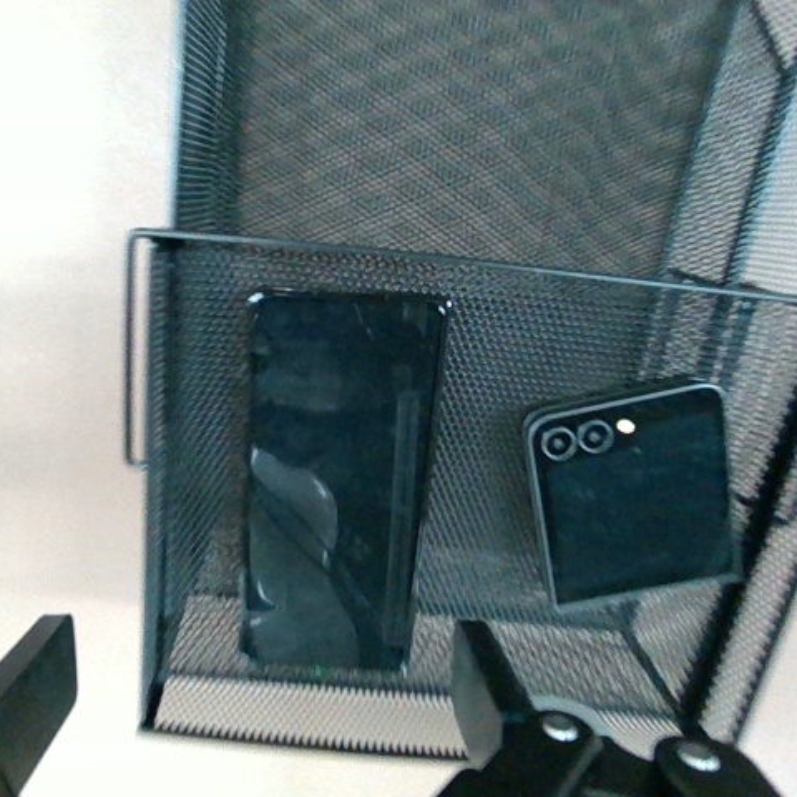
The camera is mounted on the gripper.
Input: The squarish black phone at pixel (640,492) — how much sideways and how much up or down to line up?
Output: right by 0.134 meters, then up by 0.017 meters
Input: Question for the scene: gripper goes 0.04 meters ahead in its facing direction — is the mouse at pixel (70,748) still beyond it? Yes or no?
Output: not visible
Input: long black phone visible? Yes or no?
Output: yes
